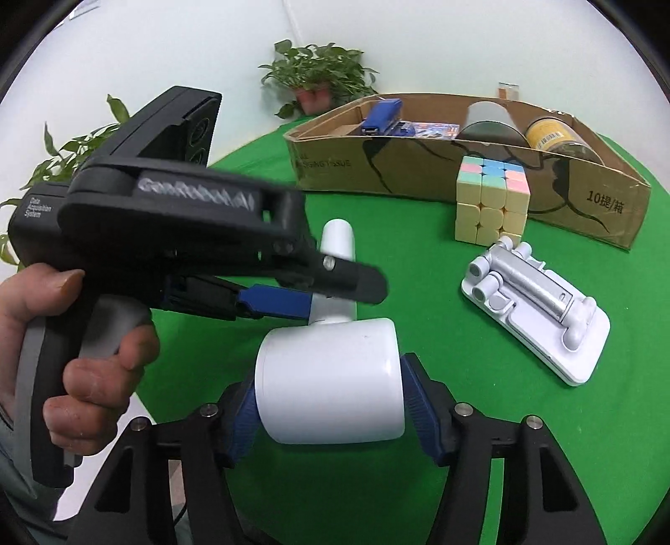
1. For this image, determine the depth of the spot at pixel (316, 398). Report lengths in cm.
9.0 cm
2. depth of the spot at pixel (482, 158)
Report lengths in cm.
18.0 cm
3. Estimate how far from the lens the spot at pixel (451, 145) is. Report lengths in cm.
19.1 cm
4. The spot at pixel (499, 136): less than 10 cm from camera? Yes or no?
no
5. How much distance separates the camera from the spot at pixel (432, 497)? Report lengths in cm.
8.9 cm
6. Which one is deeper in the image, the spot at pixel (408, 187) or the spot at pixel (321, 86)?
the spot at pixel (321, 86)
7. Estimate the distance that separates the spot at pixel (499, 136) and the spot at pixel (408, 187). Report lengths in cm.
11.5 cm
